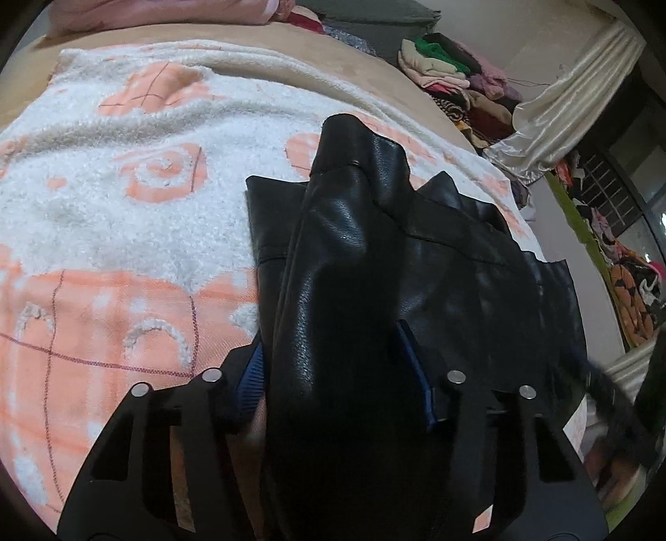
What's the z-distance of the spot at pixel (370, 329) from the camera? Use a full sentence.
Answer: The estimated depth of the spot at pixel (370, 329) from the camera is 10.8 centimeters.
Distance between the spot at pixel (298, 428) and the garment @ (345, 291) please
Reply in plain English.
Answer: Straight-line distance, the spot at pixel (298, 428) to the garment @ (345, 291): 5.8 centimeters.
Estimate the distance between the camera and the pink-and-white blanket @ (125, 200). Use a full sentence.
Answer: From the lens, the pink-and-white blanket @ (125, 200) is about 10.2 centimeters away.
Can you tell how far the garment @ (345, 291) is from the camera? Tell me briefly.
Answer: The garment @ (345, 291) sits 10.7 centimeters from the camera.
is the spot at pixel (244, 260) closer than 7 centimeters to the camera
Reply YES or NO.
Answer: NO
